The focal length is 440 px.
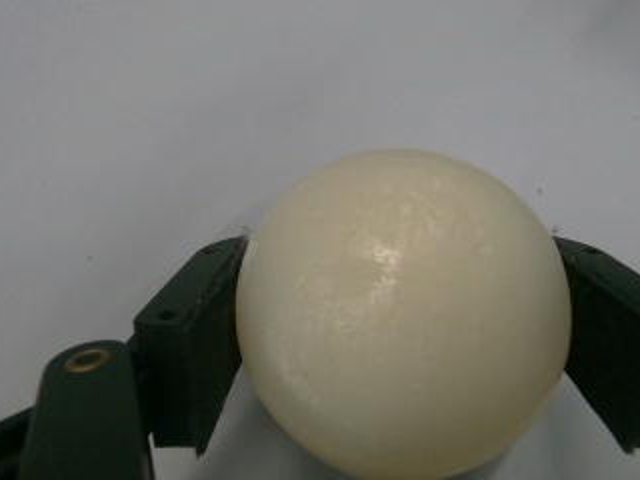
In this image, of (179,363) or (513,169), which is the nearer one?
(179,363)

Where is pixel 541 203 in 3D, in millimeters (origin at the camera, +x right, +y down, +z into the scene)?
(65, -11, 123)

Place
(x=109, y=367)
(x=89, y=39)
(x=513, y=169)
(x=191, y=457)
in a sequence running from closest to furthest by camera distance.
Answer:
(x=109, y=367), (x=191, y=457), (x=513, y=169), (x=89, y=39)

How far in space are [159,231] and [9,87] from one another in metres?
0.08

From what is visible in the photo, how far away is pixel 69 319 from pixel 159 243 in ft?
0.10

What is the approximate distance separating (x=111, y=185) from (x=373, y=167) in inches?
3.51

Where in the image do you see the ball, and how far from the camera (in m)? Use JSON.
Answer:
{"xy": [401, 313], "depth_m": 0.069}

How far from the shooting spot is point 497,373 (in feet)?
0.22

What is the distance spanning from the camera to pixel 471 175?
8.2 centimetres

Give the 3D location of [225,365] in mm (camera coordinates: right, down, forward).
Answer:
(-17, 23, 81)

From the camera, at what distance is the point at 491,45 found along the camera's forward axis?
15.0cm

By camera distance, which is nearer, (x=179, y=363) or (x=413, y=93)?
(x=179, y=363)

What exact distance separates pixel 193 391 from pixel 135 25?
147 millimetres

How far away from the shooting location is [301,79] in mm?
148

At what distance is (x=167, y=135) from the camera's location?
14.1 centimetres

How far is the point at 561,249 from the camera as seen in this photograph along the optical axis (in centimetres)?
8.7

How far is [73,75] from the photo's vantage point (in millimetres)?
154

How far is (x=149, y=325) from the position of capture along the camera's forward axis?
0.07m
